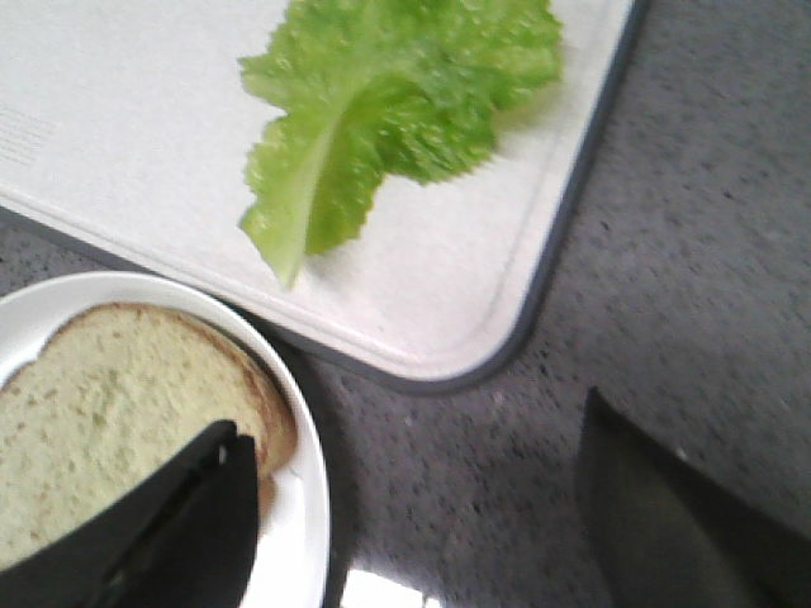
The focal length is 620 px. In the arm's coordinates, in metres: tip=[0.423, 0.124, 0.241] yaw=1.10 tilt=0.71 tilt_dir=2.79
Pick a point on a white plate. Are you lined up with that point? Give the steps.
White plate: pixel (288, 576)
Where the gripper would land if lowered straight down: (451, 488)
Error right in the image ≈ -0.057 m
Error up in the image ≈ -0.028 m
Image right, in the arm's axes = (cos(yaw), sin(yaw)) = (cos(1.10), sin(1.10)) = (0.454, 0.891)
Image up, in the arm's axes = (-sin(yaw), cos(yaw)) = (-0.891, 0.454)
Move = error right × image right + error up × image up = -0.057 × (0.454, 0.891) + (-0.028) × (-0.891, 0.454) = (-0.001, -0.063) m
Goal = tip + move = (0.423, 0.124) + (-0.001, -0.063) = (0.422, 0.061) m
Length of the move = √((-0.001)² + (-0.063)²) = 0.063 m
Lined up (within 0.02 m)? 0.063 ≥ 0.02, so no
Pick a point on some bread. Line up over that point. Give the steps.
Bread: pixel (131, 379)
Where the gripper would land if lowered straight down: (451, 488)
Error right in the image ≈ -0.116 m
Error up in the image ≈ 0.040 m
Image right, in the arm's axes = (cos(yaw), sin(yaw)) = (cos(1.10), sin(1.10)) = (0.454, 0.891)
Image up, in the arm's axes = (-sin(yaw), cos(yaw)) = (-0.891, 0.454)
Move = error right × image right + error up × image up = -0.116 × (0.454, 0.891) + 0.040 × (-0.891, 0.454) = (-0.088, -0.085) m
Goal = tip + move = (0.423, 0.124) + (-0.088, -0.085) = (0.335, 0.039) m
Length of the move = √((-0.088)² + (-0.085)²) = 0.122 m
Lined up already (within 0.02 m)? 0.122 ≥ 0.02, so no
